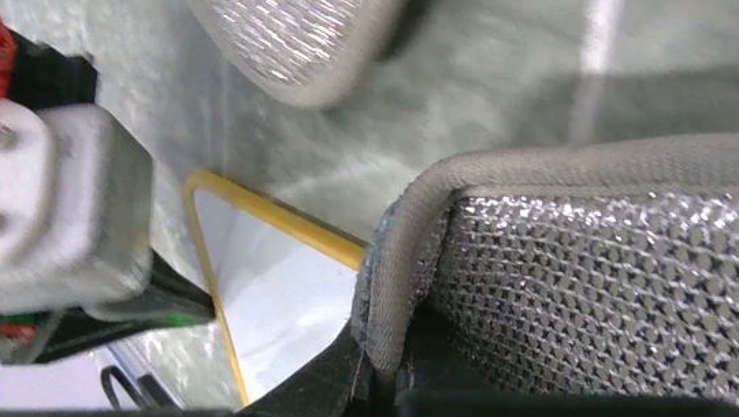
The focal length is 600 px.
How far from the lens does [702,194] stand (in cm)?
8.2

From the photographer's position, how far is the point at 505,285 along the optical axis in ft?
0.350

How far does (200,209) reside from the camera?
0.260m

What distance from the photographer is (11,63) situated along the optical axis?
13.4cm

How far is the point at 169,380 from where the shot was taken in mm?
461

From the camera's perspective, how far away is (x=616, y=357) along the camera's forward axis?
0.317ft

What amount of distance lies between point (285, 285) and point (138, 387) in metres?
0.346

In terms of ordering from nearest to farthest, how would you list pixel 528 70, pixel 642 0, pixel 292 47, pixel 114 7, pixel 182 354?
pixel 642 0, pixel 528 70, pixel 292 47, pixel 114 7, pixel 182 354

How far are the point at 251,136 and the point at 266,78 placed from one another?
2.37 inches

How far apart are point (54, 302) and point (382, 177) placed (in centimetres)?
8.9

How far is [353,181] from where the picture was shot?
164mm

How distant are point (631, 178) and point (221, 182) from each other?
17.2 centimetres

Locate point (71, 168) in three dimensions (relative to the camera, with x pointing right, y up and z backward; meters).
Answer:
(-0.063, 0.008, -0.132)

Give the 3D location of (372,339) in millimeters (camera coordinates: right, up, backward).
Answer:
(1, -23, -104)

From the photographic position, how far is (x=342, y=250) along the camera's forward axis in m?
0.179

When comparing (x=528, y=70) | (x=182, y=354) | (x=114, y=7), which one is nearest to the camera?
(x=528, y=70)

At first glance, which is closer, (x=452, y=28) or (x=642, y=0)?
(x=642, y=0)

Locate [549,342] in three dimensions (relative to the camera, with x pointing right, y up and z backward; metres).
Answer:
(0.033, -0.024, -0.104)

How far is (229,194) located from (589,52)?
160 millimetres

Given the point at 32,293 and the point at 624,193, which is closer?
the point at 624,193

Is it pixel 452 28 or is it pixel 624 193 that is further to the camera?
pixel 452 28

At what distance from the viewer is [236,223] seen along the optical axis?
0.237 meters

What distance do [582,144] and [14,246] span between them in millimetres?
114
